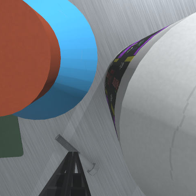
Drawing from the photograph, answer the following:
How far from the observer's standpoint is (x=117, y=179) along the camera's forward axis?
0.17 metres

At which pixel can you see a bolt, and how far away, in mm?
[83,160], 159 mm

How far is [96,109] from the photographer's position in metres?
0.16

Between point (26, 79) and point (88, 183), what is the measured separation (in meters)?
0.15

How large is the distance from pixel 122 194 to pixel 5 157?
109 millimetres

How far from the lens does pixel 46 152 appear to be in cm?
16.5

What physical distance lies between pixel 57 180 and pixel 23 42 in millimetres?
84

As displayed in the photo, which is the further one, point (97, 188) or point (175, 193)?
point (97, 188)

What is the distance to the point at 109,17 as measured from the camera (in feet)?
0.48

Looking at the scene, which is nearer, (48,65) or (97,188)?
(48,65)

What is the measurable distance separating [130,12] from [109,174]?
0.13 metres

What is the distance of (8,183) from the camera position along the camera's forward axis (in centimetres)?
17.0

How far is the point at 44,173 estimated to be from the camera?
0.553ft

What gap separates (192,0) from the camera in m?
0.14

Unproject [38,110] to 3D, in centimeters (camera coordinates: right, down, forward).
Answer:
(-2.2, 0.5, 6.9)

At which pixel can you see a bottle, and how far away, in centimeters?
[12, 56], 4.3 centimeters

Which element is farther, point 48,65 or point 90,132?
point 90,132

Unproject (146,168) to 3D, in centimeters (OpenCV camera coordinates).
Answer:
(1.2, 1.8, 4.9)

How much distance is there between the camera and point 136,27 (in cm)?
14.7
